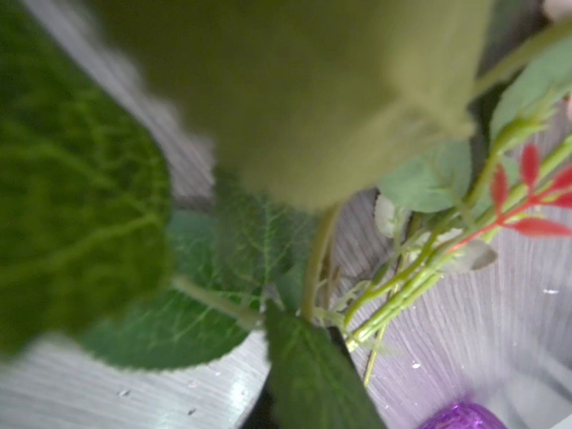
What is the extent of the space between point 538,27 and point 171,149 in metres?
0.109

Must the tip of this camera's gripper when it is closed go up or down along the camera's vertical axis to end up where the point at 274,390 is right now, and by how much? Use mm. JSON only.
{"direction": "up", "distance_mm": 16}

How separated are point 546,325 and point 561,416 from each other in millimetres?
586

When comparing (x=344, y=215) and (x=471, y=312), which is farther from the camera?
(x=471, y=312)

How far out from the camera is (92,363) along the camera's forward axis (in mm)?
94

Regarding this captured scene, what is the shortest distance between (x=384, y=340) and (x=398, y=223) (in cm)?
8.0

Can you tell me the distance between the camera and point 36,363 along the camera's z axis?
0.289ft

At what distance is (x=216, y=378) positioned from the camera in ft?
0.376

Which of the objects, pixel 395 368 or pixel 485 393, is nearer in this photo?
pixel 395 368

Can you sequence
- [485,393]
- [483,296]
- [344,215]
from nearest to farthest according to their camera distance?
[344,215], [483,296], [485,393]

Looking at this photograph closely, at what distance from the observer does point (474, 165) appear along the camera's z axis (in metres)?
0.067

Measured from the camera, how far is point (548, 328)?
19.9 centimetres

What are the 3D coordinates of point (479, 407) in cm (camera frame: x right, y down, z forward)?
(19.7, 18.4, 23.0)

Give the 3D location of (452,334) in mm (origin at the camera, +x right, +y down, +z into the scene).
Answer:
(114, 76, 154)

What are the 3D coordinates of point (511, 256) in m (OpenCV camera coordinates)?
(0.130, 0.023, 0.126)

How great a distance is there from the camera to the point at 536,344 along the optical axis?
0.693 ft

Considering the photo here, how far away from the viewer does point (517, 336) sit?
0.187 m

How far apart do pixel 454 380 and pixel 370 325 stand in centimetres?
17.1

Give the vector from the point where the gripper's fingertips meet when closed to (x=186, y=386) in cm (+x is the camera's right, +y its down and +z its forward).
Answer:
(-5.2, 2.3, 1.7)

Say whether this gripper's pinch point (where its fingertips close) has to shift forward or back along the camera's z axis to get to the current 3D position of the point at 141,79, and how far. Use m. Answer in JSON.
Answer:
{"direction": "back", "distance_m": 0.041}

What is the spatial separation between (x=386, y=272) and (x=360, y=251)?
18 mm

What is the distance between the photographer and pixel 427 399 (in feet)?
0.660

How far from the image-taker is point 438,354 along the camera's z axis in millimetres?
164

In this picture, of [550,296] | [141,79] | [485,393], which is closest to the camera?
[141,79]

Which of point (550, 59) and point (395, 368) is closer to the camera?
point (550, 59)

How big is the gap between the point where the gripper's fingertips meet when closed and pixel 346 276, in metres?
0.029

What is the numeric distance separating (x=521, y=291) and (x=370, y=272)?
13.5 centimetres
